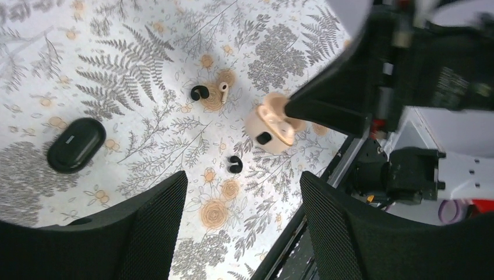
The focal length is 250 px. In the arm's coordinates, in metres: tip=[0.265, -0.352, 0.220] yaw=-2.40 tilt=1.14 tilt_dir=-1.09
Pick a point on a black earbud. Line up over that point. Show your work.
Black earbud: at (203, 94)
Spot straight below the gripper: (168, 184)
Error right in the image ≈ 0.039 m
Error up in the image ≈ 0.128 m
Image right, in the arm's axes = (cos(yaw), sin(yaw)) = (cos(-2.40), sin(-2.40)) = (-0.737, -0.675)
Image up, in the arm's axes = (-sin(yaw), cos(yaw)) = (0.675, -0.737)
Move = error right · image right + error up · image up = 0.039 · (-0.737, -0.675) + 0.128 · (0.675, -0.737) = (0.058, -0.121) m
New position = tip + move = (0.265, -0.352) + (0.058, -0.121) = (0.323, -0.473) m
Distance to move = √(0.058² + (-0.121)²) = 0.134 m
Lined up to begin with (within 0.02 m)? 0.134 ≥ 0.02, so no
